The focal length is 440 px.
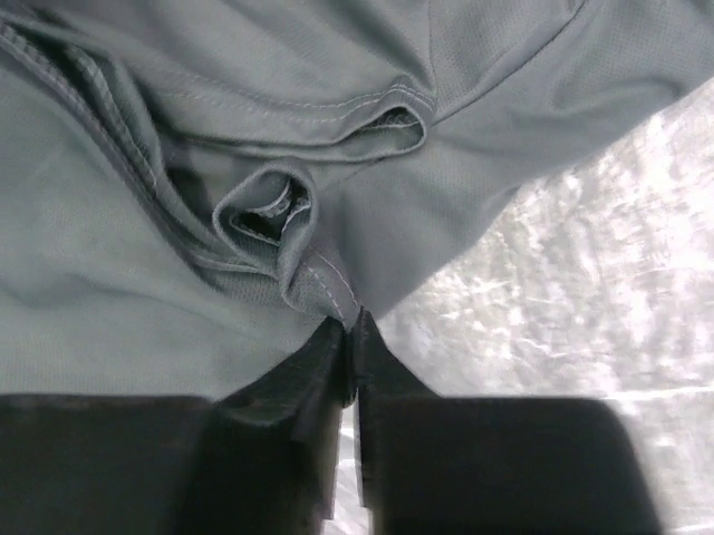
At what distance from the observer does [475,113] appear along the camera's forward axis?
0.560ft

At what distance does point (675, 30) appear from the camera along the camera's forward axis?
0.523 feet

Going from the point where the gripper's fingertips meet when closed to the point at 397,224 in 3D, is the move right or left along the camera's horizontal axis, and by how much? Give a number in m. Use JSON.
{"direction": "right", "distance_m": 0.019}

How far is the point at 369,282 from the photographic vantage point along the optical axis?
7.64 inches

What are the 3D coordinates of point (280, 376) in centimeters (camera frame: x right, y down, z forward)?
(-1.7, 2.3, 8.9)

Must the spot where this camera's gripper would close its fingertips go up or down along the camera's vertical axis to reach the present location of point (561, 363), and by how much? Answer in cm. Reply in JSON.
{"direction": "down", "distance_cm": 3.3}

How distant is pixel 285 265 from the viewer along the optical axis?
14.4 centimetres

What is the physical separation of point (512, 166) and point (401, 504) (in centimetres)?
16.6

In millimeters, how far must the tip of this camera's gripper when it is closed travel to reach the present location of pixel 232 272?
63

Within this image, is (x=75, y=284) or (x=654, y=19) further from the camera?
(x=75, y=284)

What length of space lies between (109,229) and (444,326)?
15.2 centimetres

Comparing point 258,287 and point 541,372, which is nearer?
point 258,287

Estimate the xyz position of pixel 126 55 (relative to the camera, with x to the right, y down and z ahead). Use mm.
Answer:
(-86, -75, 155)

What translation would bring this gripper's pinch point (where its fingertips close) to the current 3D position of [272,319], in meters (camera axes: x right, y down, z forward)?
(-0.034, 0.005, 0.038)

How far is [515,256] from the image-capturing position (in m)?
0.20

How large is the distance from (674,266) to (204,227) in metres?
0.22

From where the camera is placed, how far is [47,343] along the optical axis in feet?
0.63

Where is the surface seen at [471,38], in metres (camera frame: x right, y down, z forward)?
(0.039, -0.084, 0.162)

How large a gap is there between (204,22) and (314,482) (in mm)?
159

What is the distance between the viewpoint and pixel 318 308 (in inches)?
5.72

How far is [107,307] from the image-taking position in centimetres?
18.9

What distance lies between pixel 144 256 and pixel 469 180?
5.30 inches

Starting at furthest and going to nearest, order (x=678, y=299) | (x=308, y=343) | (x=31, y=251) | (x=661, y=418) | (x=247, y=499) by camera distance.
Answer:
(x=661, y=418) > (x=678, y=299) > (x=31, y=251) > (x=308, y=343) > (x=247, y=499)

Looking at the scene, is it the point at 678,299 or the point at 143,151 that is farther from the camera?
the point at 678,299

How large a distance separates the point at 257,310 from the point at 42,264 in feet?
0.29

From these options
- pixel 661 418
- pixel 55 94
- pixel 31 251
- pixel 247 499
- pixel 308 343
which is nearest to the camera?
pixel 247 499

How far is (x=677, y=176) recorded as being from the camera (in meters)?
0.20
